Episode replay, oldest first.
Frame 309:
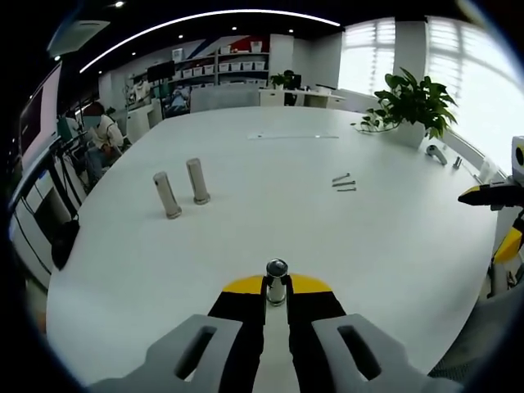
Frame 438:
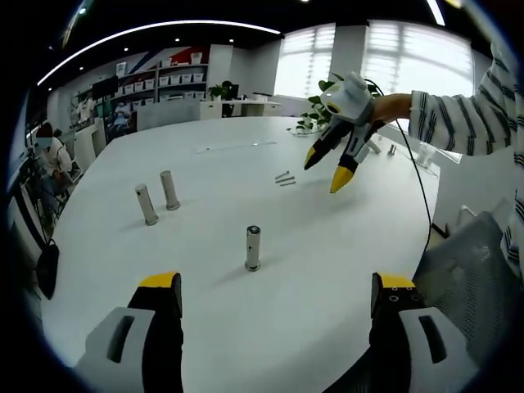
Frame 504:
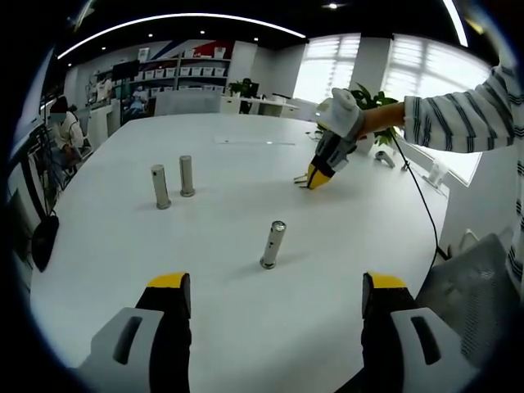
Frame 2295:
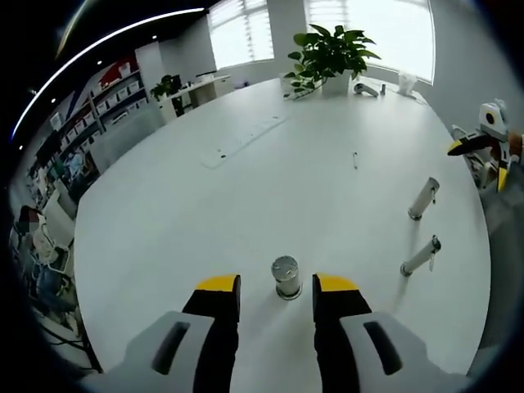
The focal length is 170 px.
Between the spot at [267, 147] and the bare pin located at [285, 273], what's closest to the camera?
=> the bare pin located at [285, 273]
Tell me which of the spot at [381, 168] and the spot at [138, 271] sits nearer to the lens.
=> the spot at [138, 271]
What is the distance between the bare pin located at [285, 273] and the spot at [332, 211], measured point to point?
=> ~135 mm
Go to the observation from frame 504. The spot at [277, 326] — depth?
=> ~133 mm
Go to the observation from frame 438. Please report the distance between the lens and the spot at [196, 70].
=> ~3311 mm
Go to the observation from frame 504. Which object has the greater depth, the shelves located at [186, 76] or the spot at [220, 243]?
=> the shelves located at [186, 76]
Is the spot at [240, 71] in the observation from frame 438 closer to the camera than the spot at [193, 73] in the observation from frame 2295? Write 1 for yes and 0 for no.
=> 0
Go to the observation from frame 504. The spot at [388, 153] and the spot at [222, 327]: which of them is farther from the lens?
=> the spot at [388, 153]
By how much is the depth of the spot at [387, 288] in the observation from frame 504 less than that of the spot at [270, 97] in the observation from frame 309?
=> 2362 mm
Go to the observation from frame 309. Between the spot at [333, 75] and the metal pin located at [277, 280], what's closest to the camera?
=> the metal pin located at [277, 280]
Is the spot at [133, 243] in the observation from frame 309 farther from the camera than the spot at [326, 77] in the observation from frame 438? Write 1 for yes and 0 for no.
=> 0
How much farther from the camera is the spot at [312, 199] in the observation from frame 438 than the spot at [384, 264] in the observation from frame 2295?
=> 176 mm
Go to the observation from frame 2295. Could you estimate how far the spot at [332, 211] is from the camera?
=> ~223 mm
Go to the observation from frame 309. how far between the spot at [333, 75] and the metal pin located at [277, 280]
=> ~4534 mm
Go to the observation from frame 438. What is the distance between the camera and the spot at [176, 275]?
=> ~89 mm
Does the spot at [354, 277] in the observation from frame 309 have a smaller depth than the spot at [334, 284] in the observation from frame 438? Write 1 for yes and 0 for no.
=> 1
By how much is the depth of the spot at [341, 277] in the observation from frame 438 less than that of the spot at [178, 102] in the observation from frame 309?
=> 2899 mm
